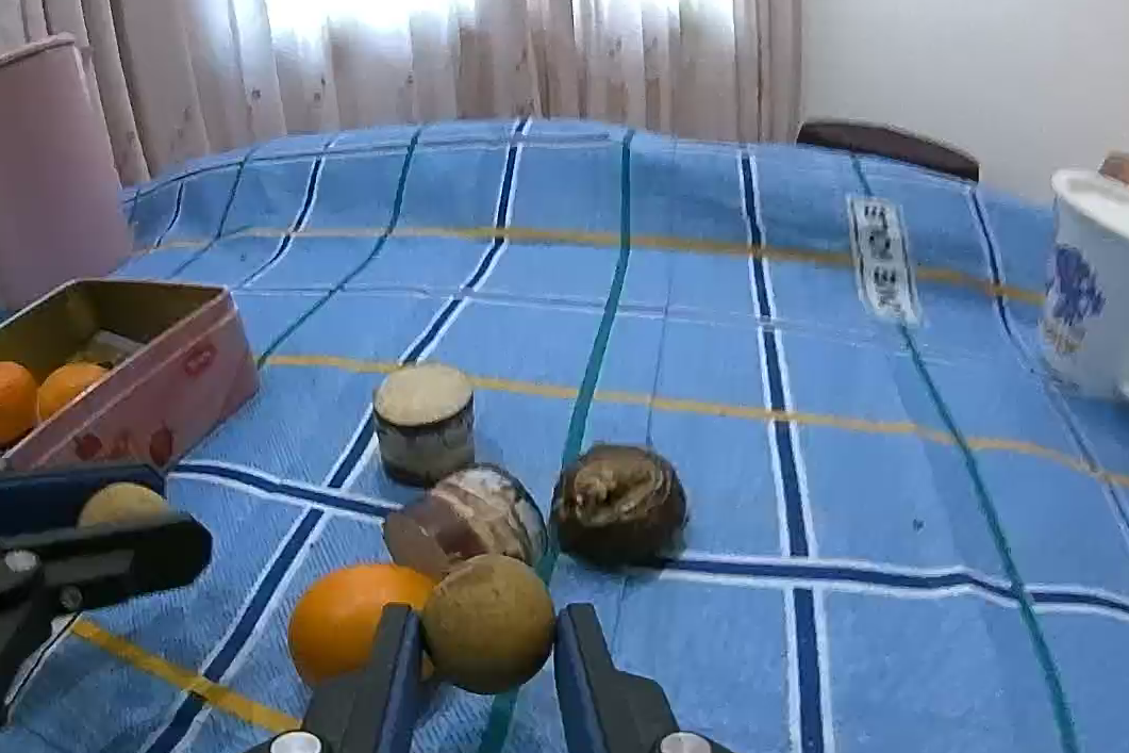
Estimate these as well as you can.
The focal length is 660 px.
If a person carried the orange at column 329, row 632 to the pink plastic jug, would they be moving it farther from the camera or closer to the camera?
Farther.
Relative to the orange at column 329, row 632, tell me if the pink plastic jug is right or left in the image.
Left.
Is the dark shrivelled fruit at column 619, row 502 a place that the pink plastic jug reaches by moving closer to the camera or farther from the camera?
Closer.
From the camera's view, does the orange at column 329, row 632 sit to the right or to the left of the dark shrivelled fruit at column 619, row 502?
Left.
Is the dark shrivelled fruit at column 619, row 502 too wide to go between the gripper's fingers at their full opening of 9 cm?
No.
